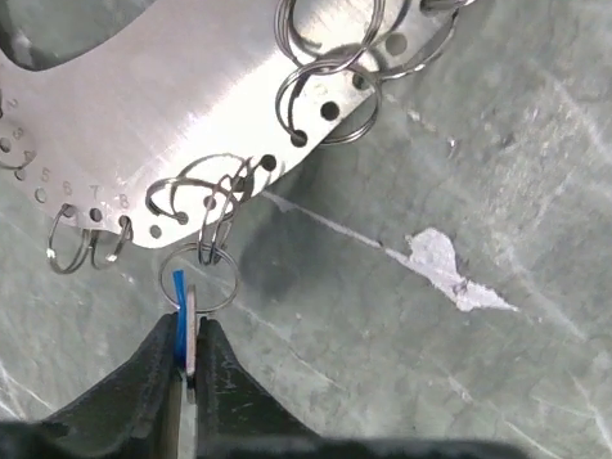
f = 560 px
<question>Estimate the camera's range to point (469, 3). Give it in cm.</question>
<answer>12.8</answer>
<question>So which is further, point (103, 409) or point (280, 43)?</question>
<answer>point (280, 43)</answer>
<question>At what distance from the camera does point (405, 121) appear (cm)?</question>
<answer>14.1</answer>
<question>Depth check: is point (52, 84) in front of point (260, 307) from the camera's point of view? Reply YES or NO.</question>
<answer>YES</answer>
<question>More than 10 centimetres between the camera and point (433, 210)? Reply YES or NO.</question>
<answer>YES</answer>
